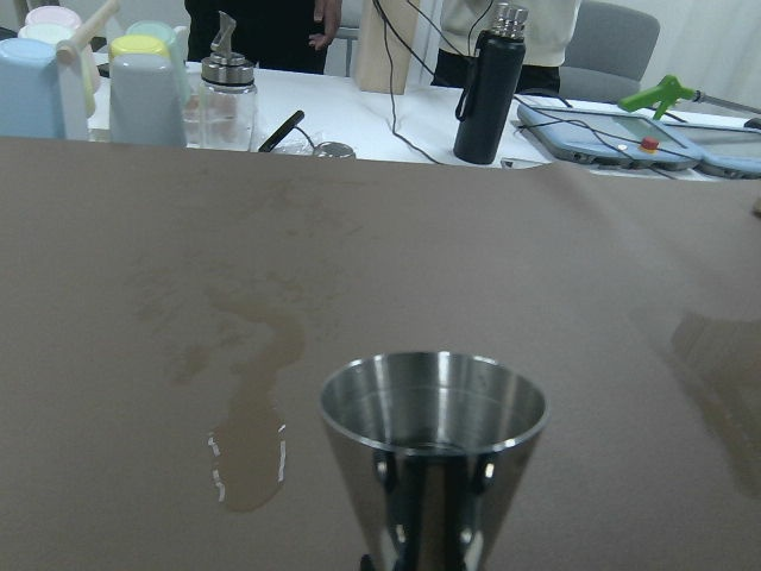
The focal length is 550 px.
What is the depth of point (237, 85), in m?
0.550
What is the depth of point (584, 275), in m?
0.441
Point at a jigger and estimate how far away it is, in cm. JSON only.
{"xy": [410, 455], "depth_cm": 16.5}
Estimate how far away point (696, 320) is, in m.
0.413
